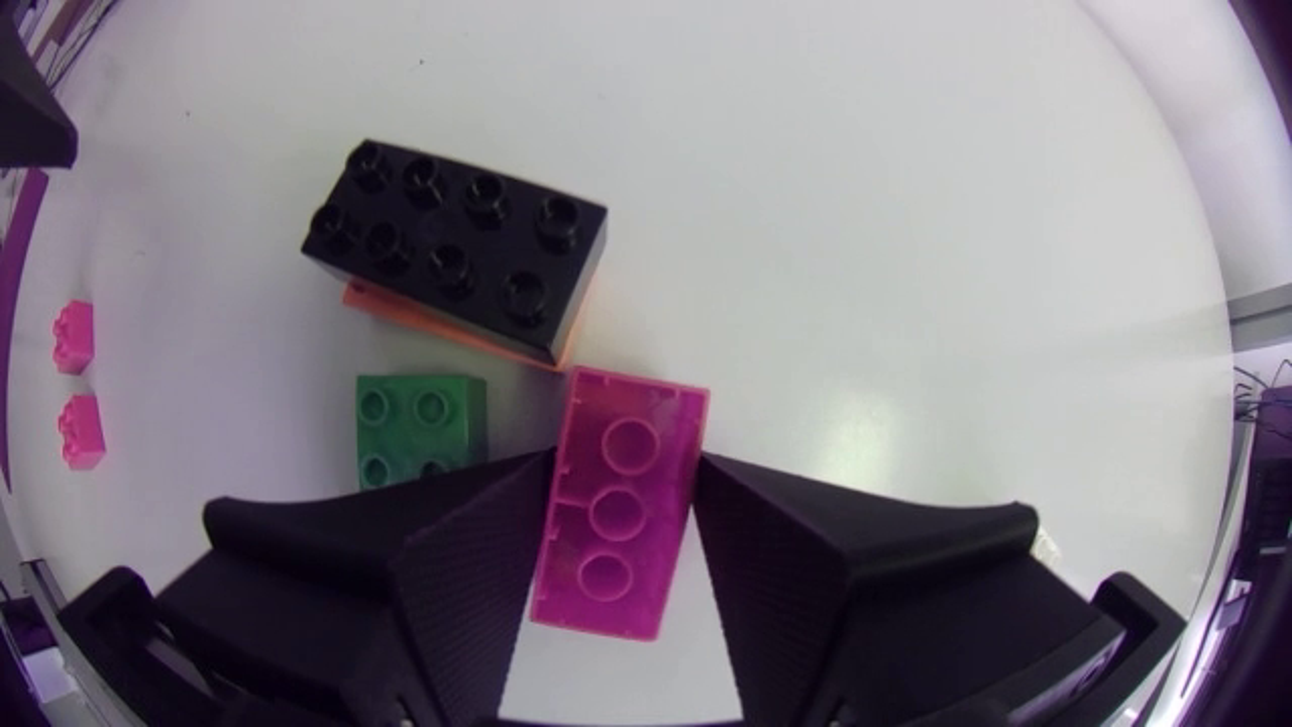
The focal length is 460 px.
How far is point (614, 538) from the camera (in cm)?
12.2
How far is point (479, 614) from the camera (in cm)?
8.1
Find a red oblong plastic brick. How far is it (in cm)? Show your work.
Pixel: (614, 513)
Opposite edges: (550, 493), (687, 518)
Apparent span = √((687 - 550)² + (518 - 493)²) = 139 px
True span ≈ 4.0 cm
Depth = focal length × true span / apparent span = 460 × 4.0 / 139 = 13.2 cm
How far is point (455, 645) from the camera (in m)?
0.069
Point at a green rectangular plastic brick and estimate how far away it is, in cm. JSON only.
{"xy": [420, 412], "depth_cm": 10.1}
